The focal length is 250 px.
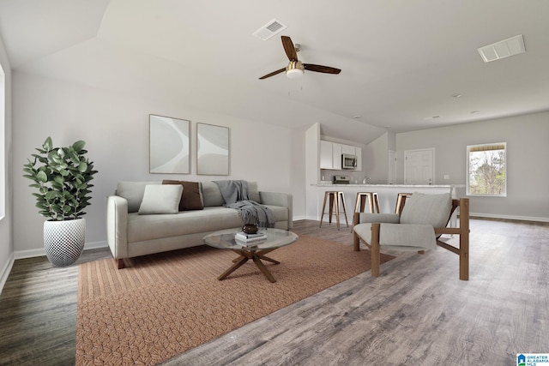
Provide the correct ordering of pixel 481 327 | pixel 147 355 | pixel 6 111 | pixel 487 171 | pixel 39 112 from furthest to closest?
1. pixel 487 171
2. pixel 39 112
3. pixel 6 111
4. pixel 481 327
5. pixel 147 355

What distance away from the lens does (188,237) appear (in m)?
3.14

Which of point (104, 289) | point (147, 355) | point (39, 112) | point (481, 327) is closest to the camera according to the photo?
point (147, 355)

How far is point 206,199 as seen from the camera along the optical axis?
4.19m

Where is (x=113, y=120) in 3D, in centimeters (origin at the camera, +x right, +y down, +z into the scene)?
(-236, -92, 374)

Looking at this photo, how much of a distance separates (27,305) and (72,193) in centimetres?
134

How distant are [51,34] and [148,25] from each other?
94 centimetres

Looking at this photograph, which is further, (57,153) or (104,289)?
(57,153)

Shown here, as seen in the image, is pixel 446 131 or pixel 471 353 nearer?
pixel 471 353

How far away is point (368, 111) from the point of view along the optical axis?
5922 mm

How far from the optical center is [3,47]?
249cm

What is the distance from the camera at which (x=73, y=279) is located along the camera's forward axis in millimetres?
2408

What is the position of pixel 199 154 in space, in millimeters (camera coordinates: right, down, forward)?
(-1354, -511, 4590)

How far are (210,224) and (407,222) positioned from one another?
239 cm

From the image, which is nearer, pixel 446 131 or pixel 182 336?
pixel 182 336

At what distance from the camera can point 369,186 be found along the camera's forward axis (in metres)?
5.38

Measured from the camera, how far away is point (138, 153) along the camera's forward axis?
3.96 metres

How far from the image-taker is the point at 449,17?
254 cm

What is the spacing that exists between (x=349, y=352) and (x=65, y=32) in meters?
3.73

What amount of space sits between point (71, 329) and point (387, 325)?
6.41 ft

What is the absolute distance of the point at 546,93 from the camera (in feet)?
15.6

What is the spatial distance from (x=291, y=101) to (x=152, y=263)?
3852 mm

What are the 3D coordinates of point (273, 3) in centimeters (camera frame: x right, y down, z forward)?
(-1, -166, 234)
